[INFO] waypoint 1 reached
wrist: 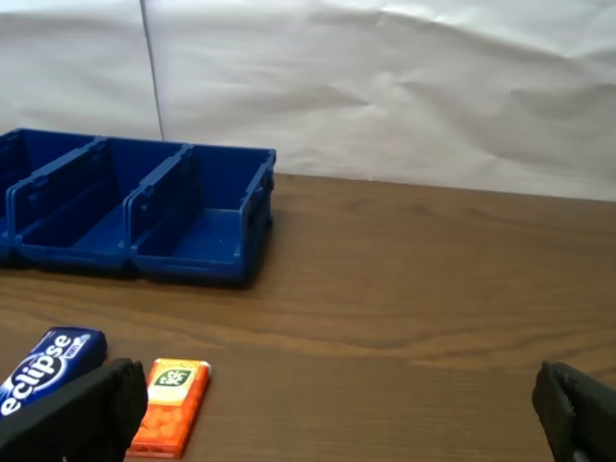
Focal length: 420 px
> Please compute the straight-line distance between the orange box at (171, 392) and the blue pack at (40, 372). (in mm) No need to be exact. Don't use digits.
Eighty-one millimetres
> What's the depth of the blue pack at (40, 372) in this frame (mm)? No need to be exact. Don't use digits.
Two hundred seventy-two millimetres
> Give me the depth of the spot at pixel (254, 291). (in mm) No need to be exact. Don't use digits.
Three hundred eighty-six millimetres
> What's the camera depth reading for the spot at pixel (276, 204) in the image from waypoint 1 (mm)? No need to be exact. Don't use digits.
Five hundred thirty-six millimetres
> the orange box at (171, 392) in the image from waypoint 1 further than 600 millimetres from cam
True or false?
False
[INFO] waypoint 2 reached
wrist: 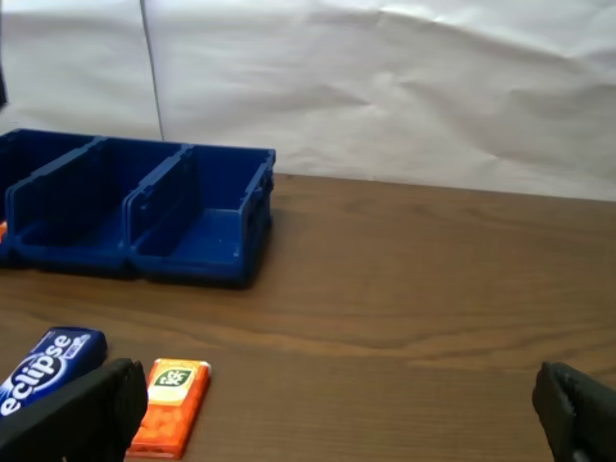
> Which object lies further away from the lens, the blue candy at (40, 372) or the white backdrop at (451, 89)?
The white backdrop
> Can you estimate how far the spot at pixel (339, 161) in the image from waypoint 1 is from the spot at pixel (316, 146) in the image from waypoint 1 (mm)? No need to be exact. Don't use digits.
Thirty-seven millimetres
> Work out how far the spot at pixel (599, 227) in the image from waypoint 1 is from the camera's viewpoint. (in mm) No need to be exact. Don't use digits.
Five hundred seven millimetres
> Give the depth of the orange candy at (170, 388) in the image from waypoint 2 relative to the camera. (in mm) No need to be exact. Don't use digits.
Two hundred seventy millimetres
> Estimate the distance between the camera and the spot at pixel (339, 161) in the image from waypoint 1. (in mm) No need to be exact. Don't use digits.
Five hundred eighty-three millimetres
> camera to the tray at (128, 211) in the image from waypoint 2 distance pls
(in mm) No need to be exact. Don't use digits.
Three hundred fifty-eight millimetres
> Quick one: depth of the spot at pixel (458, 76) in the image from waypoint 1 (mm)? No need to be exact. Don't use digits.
Five hundred two millimetres
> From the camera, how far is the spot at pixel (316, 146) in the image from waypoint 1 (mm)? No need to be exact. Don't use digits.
Five hundred seventy-six millimetres
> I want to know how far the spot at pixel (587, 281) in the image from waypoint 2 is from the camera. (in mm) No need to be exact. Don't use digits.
Four hundred nine millimetres
